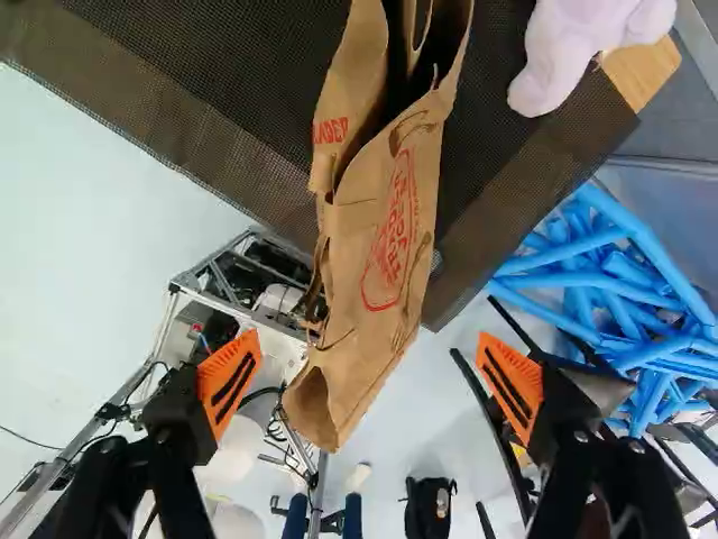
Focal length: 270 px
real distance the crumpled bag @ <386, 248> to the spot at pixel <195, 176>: 35.2 centimeters
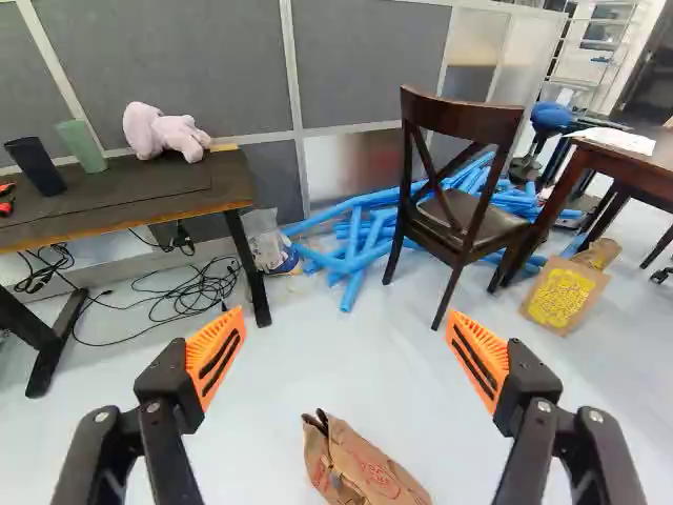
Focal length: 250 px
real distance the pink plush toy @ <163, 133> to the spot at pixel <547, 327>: 185.2 centimeters
